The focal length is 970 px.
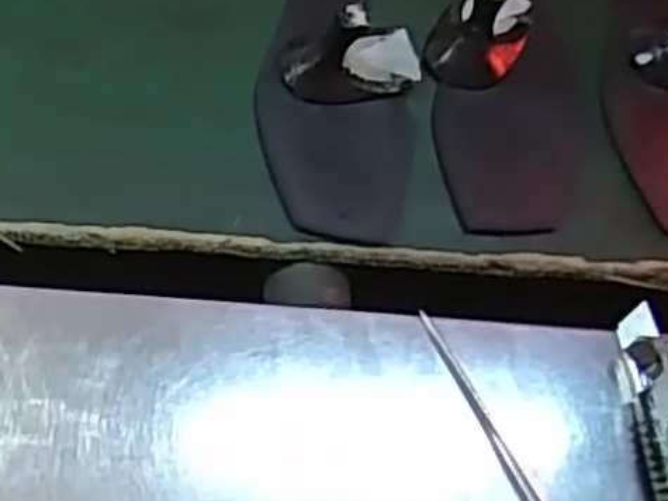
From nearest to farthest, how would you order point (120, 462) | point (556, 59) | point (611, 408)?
point (120, 462), point (611, 408), point (556, 59)

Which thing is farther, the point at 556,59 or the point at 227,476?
the point at 556,59

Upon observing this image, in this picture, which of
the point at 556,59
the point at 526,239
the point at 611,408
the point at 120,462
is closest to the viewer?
the point at 120,462

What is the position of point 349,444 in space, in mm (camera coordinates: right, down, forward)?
(6, 83, 423)

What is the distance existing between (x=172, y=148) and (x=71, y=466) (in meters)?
0.18

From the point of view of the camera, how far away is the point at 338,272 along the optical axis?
1.590 ft

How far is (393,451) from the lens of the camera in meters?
0.43

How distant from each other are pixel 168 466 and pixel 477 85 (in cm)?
27.1

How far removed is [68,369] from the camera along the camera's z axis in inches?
16.29

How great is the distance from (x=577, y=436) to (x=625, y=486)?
0.090ft

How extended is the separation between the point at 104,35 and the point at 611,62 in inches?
10.87

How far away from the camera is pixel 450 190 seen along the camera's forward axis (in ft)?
1.68

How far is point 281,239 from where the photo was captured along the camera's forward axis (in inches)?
18.93

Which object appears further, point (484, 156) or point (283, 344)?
point (484, 156)

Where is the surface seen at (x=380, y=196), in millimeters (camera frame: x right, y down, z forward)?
(22, -27, 503)

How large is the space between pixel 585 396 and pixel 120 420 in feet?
0.68

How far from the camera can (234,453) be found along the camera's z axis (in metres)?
0.41

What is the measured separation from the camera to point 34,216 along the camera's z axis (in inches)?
18.33

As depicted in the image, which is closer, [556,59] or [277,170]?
[277,170]

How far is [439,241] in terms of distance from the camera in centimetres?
49.7

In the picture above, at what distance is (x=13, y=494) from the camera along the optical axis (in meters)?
0.39

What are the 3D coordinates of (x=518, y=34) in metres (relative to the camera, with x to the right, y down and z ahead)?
(0.099, -0.118, 0.556)

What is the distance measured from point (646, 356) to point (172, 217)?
8.93 inches
